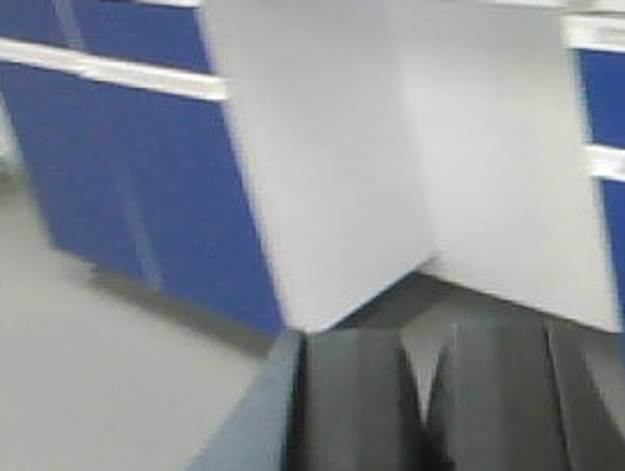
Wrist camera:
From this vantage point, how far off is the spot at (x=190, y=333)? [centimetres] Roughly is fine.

I'd estimate 210 centimetres.

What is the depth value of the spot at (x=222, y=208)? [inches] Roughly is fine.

It's roughly 71 inches from the lens.

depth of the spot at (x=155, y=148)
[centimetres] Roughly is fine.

Maybe 186 centimetres.

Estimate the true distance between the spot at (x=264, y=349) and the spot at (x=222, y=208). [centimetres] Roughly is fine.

approx 31 centimetres

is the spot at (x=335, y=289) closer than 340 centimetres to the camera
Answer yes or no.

Yes.

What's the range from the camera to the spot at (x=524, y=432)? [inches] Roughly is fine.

I'd estimate 4 inches.

